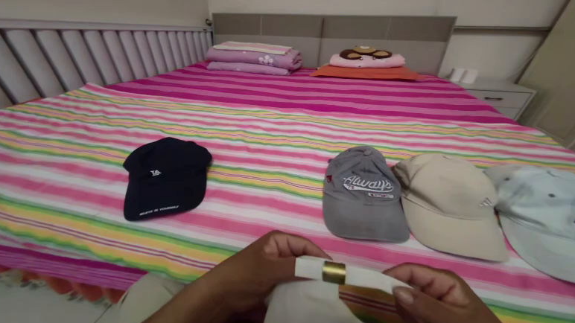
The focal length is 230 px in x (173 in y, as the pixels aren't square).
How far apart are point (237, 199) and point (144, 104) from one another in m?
0.802

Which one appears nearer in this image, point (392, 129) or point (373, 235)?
point (373, 235)

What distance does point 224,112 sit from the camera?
913mm

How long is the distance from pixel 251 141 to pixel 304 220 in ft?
1.159

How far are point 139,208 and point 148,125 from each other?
1.546 feet

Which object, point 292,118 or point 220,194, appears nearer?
point 220,194

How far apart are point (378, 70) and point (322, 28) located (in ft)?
2.431

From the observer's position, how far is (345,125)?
0.846 metres

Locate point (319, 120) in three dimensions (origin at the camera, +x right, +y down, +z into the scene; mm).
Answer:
(122, -207, 871)

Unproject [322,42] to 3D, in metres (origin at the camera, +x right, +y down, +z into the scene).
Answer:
(0.301, -1.353, 1.772)

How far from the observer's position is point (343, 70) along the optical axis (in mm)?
1510

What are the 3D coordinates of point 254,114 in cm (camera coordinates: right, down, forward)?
(-13.0, -25.2, 90.5)

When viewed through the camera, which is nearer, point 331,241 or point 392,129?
point 331,241

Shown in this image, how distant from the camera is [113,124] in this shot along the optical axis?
0.818 m

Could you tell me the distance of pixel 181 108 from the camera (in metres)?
0.939

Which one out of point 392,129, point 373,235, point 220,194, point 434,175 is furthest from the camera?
point 392,129

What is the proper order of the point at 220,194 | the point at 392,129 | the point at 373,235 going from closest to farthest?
the point at 373,235 < the point at 220,194 < the point at 392,129

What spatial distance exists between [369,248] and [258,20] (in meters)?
2.234

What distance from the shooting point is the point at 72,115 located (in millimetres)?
882

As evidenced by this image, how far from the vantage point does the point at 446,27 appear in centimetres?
151.1

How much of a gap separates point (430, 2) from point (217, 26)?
69.80 inches

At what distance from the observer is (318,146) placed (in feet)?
2.297

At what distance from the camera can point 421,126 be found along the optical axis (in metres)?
0.836
